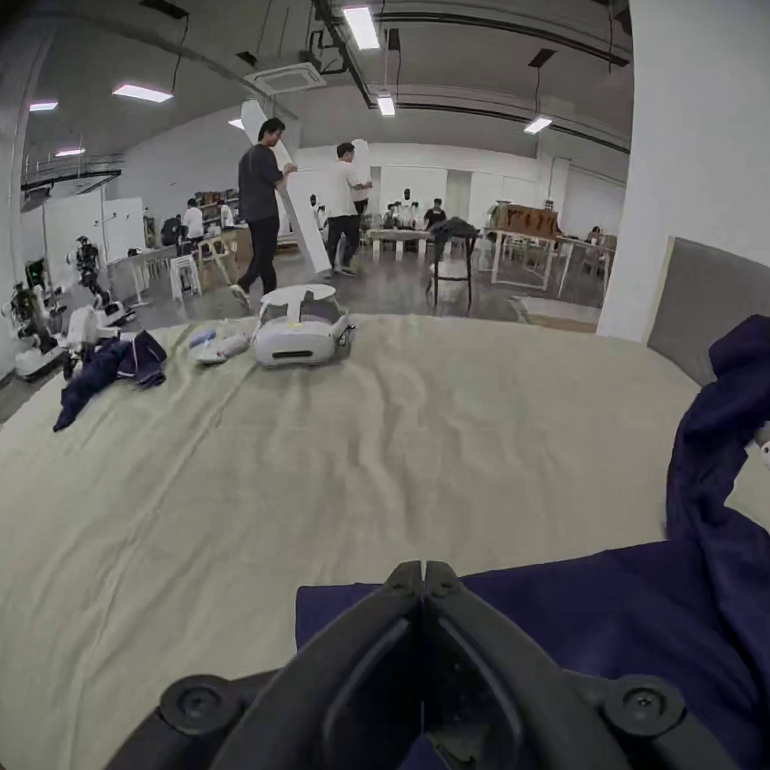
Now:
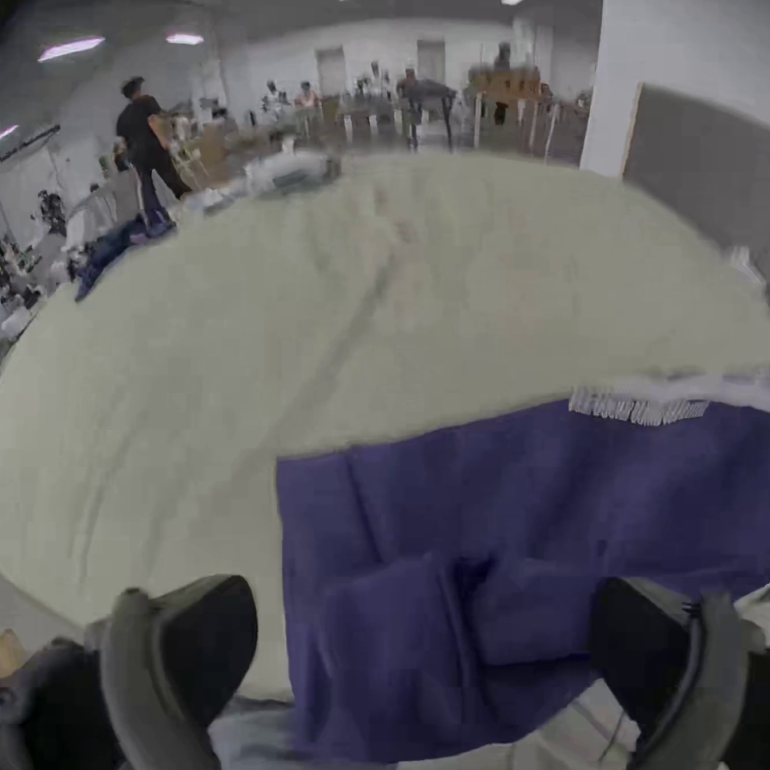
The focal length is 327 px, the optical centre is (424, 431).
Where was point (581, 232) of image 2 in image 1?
[625, 481]
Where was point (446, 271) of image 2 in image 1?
hidden
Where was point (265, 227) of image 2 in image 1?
[246, 431]
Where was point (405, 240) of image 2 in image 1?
[411, 520]
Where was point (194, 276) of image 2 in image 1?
[157, 490]
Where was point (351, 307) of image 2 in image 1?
hidden
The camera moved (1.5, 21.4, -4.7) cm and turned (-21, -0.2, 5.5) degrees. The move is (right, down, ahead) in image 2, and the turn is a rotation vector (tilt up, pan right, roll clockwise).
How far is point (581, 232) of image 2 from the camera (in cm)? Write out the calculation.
Match in image 1: (625, 481)
Lens distortion: too large to triangulate
Depth by eye: about 41.2 cm
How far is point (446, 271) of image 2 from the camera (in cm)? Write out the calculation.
Match in image 1: hidden, so can't triangulate
Depth by eye: about 33.2 cm
